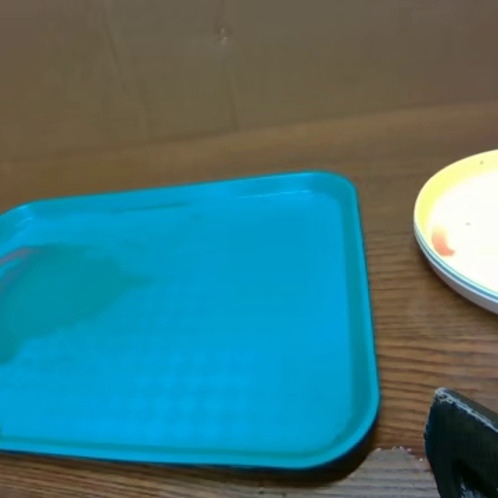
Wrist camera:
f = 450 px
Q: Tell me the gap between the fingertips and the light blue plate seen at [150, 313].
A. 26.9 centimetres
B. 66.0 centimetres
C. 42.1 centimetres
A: A
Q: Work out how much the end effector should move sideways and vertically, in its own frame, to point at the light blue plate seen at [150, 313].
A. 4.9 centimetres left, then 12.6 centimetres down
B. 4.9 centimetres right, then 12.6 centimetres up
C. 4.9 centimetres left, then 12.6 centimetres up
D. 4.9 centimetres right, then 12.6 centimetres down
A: A
